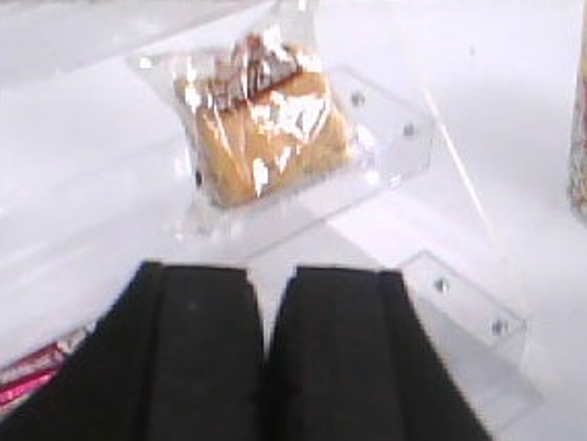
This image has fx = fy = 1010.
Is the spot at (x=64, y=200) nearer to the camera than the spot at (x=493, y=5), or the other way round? spot at (x=64, y=200)
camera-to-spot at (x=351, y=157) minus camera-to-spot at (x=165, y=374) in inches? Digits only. 17.1
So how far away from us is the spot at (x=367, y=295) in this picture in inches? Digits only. 4.2
